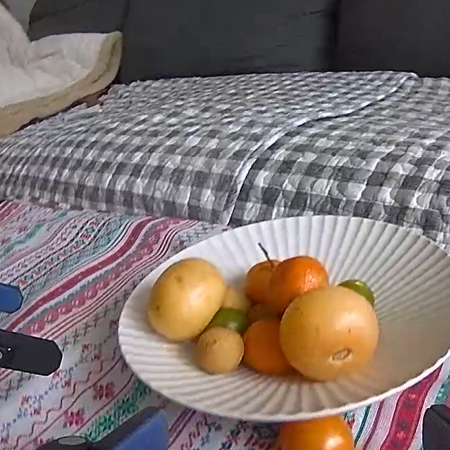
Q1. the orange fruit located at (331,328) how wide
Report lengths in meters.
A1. 0.050

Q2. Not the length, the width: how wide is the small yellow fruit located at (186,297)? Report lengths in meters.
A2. 0.038

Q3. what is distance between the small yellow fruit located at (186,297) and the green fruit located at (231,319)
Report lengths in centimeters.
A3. 2.9

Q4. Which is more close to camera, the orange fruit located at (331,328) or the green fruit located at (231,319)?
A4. orange fruit

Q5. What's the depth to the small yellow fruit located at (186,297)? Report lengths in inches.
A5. 11.0

